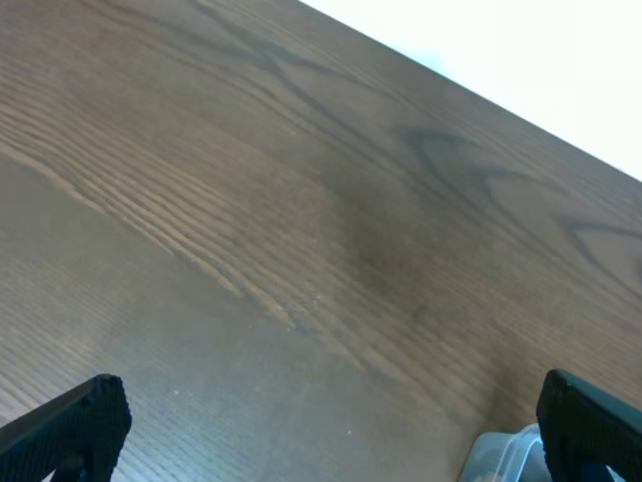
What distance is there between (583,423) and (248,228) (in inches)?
15.11

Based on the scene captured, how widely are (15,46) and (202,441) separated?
18.64 inches

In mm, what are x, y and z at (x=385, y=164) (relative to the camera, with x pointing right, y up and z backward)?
(71, 84, -477)

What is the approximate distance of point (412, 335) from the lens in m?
0.42

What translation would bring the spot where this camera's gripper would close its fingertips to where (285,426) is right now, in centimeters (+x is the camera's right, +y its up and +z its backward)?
(-3.1, -13.0, -28.8)

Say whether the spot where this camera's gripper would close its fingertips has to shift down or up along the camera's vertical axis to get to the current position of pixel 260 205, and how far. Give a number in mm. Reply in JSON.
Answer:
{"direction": "up", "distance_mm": 70}

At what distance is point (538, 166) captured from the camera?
0.49 meters

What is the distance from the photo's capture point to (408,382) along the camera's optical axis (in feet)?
1.33

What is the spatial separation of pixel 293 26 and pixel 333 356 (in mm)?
391

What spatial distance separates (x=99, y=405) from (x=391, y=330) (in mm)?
356

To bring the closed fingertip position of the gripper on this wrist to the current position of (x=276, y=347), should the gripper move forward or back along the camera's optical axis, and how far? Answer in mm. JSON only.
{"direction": "forward", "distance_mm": 309}

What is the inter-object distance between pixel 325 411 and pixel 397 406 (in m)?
0.07

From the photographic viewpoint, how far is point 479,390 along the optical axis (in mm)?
408

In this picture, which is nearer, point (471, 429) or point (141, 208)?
point (471, 429)

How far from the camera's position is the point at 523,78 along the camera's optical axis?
465 mm

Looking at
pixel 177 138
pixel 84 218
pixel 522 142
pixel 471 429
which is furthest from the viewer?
pixel 522 142

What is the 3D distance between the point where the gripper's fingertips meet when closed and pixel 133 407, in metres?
0.34

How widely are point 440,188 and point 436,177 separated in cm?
1.3

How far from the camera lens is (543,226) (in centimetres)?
46.9

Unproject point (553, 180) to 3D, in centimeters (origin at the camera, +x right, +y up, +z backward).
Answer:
(26.3, 6.9, -48.8)

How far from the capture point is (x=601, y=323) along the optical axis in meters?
0.44

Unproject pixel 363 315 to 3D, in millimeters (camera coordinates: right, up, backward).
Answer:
(41, -72, -421)

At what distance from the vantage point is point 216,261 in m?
0.43

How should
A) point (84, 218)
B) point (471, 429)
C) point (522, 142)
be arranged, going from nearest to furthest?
point (471, 429) < point (84, 218) < point (522, 142)

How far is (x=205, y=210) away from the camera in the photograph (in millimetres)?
441

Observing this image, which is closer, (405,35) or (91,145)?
(91,145)

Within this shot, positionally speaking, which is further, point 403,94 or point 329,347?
point 403,94
